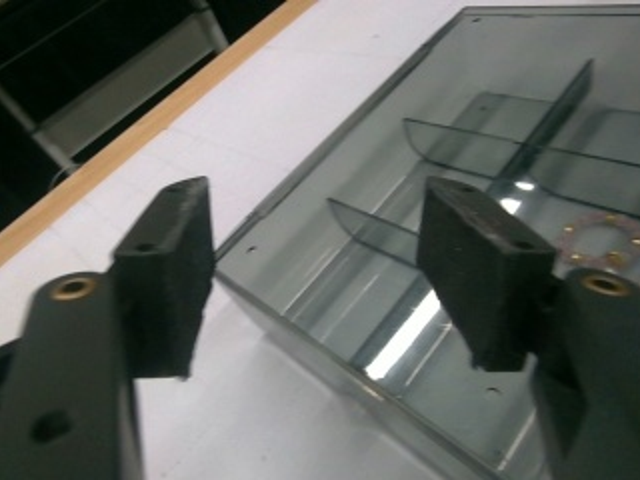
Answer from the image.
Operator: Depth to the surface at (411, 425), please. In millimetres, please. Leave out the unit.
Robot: 108
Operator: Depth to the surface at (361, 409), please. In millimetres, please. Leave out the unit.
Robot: 158
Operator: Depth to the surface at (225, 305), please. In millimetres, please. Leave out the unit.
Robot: 211
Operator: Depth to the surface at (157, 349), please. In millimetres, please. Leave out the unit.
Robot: 78
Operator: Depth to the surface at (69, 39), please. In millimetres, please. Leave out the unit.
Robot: 1365
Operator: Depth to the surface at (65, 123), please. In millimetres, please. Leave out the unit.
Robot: 1430
